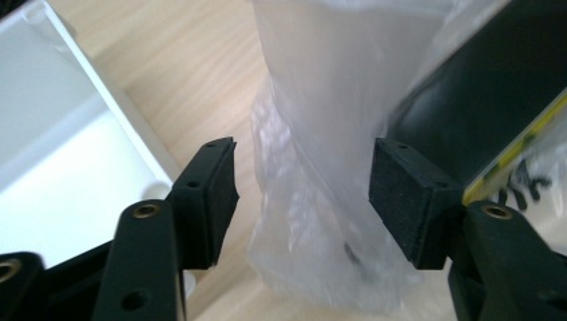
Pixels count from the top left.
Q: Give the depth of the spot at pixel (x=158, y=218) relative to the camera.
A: 0.069 m.
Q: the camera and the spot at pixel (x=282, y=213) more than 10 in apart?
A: No.
